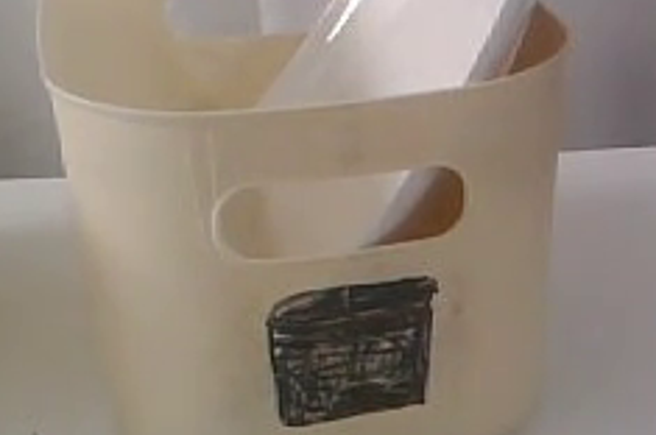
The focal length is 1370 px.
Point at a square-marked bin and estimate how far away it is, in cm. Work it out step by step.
Pixel: (277, 347)
Endpoints: (78, 218), (554, 181)
Apparent size = sqrt((554 - 78)**2 + (218 - 181)**2) = 477 px
Physical size ~ 15.1 cm
Distance from the camera = focal length * physical size / apparent size = 1370 * 15.1 / 477 = 43.4 cm
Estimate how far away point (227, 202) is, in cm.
42.9
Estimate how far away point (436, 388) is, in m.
0.462
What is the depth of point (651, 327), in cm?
55.5
